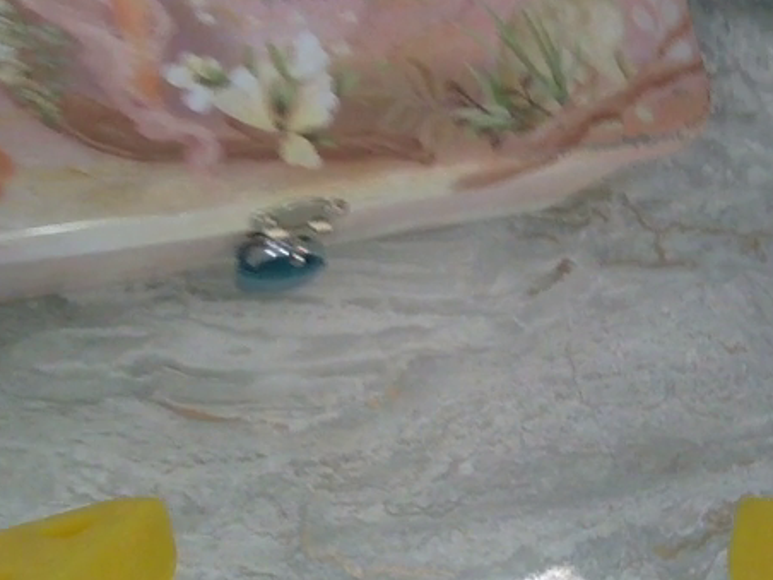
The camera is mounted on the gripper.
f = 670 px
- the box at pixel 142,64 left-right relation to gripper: left
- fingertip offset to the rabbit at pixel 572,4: right by 3.3 cm, then up by 6.2 cm, then forward by 12.7 cm
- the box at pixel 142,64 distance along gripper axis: 7.9 cm
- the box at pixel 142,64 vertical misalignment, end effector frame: up by 5.2 cm
